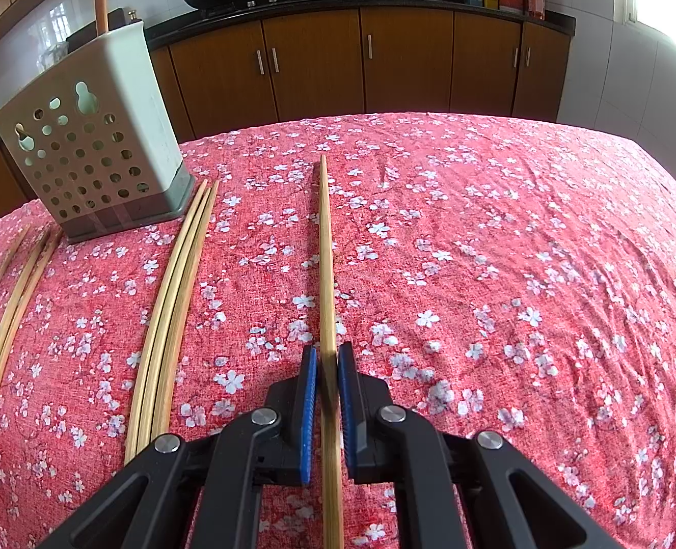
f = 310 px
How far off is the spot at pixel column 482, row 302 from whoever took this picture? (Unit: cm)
14.6 cm.
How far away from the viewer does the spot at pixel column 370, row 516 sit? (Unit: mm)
89 mm.
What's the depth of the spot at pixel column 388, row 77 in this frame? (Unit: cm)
115.9 cm.
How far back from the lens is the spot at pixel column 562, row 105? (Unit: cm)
127.4 cm.
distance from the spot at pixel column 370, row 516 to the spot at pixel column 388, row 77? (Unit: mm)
1440 mm.
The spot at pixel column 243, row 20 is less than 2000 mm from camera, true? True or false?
True.
